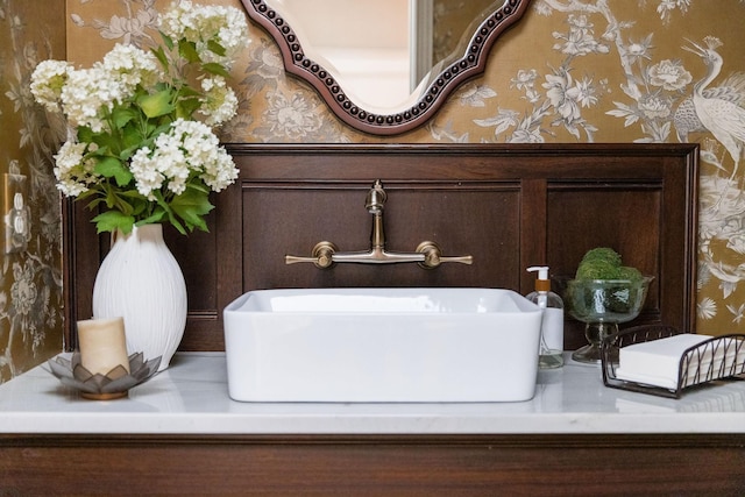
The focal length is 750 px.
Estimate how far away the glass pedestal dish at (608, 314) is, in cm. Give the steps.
Edge pixels: (564, 296), (647, 296)
Actual size ≈ 14.9 cm
Apparent size = 647 − 564 = 83 px
Distance = focal length × actual size / apparent size = 750 × 14.9 / 83 = 134.6 cm
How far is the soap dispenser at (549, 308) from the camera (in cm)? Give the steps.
Edge pixels: (538, 265), (557, 368)
Actual size ≈ 18.7 cm
Apparent size = √((557 − 538)² + (368 − 265)²) = 105 px
Distance = focal length × actual size / apparent size = 750 × 18.7 / 105 = 133.6 cm
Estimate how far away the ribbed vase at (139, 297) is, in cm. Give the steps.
Edge pixels: (157, 223), (158, 370)
Actual size ≈ 24.6 cm
Apparent size = √((158 − 157)² + (370 − 223)²) = 147 px
Distance = focal length × actual size / apparent size = 750 × 24.6 / 147 = 125.5 cm
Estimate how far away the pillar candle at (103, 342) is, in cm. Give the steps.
Edge pixels: (99, 318), (105, 375)
Actual size ≈ 8.4 cm
Apparent size = √((105 − 99)² + (375 − 318)²) = 57 px
Distance = focal length × actual size / apparent size = 750 × 8.4 / 57 = 110.5 cm
